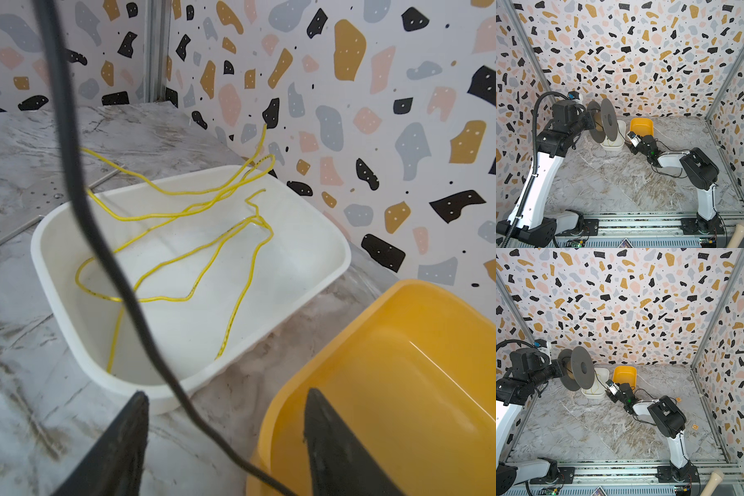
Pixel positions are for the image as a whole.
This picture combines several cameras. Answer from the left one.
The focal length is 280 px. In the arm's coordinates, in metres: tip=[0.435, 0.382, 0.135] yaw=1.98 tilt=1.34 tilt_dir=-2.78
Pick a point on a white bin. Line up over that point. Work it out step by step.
White bin: at (317, 257)
Going straight down, the gripper lands at: (180, 485)
Gap right in the image ≈ 0.116 m
Gap up in the image ≈ 0.172 m
Image right, in the arm's axes = (cos(yaw), sin(yaw)) = (cos(1.98), sin(1.98)) = (-0.398, 0.917)
Image up, in the arm's axes = (-sin(yaw), cos(yaw)) = (-0.917, -0.398)
Move = gap right × image right + gap up × image up = 0.116 × (-0.398, 0.917) + 0.172 × (-0.917, -0.398) = (-0.204, 0.038) m
Target = tip + move = (0.435, 0.382) + (-0.204, 0.038) = (0.231, 0.420) m
Length of the move = √((-0.204)² + 0.038²) = 0.208 m
Already lined up (within 0.02 m)? 0.208 ≥ 0.02, so no
